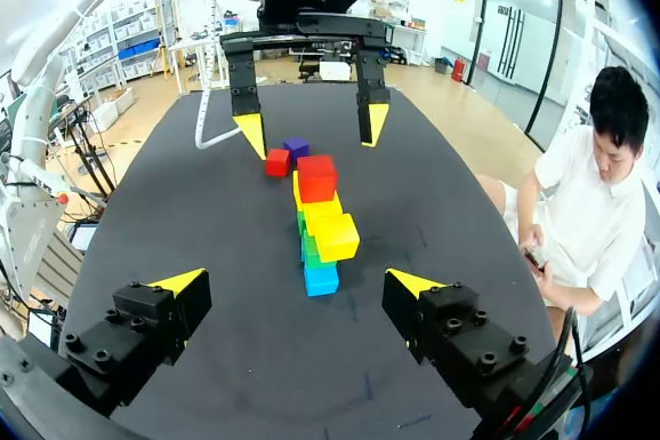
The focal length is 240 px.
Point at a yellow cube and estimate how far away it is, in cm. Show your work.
Pixel: (337, 237)
Opposite edges: (334, 216), (341, 259)
Size in pixels = √((341 - 334)² + (259 - 216)²) = 44 px
True size ≈ 3.7 cm
Depth = focal length × true size / size in pixels = 240 × 3.7 / 44 = 20.2 cm
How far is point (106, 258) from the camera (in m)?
0.25
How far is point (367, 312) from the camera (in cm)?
22.4
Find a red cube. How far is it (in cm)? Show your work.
Pixel: (316, 173)
Opposite edges: (316, 155), (319, 201)
Size in pixels = √((319 - 316)² + (201 - 155)²) = 46 px
True size ≈ 4.1 cm
Depth = focal length × true size / size in pixels = 240 × 4.1 / 46 = 21.4 cm
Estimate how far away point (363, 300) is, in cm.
23.5
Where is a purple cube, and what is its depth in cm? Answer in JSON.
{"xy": [299, 150], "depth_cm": 38.5}
